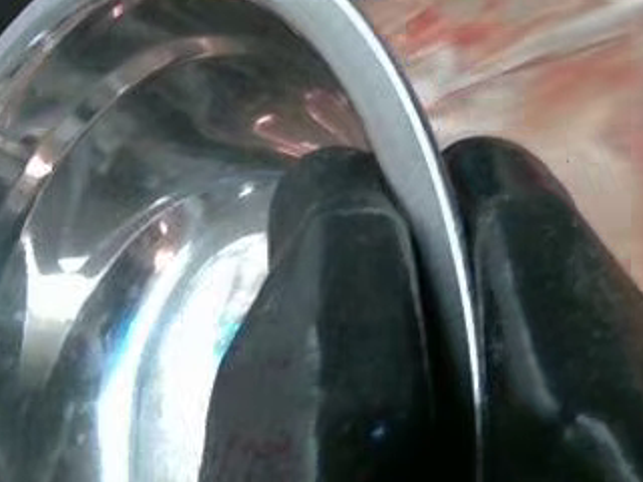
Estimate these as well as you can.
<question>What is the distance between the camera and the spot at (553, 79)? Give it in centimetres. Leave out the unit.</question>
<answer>46.4</answer>
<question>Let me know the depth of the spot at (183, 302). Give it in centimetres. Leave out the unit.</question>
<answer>16.2</answer>
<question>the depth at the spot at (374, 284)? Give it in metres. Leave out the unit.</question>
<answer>0.064</answer>
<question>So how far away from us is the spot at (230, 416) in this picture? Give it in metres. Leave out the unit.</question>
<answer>0.064</answer>
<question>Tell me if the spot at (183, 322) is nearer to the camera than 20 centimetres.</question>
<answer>yep</answer>
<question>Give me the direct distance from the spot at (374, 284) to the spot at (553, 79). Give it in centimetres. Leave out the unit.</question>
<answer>43.3</answer>
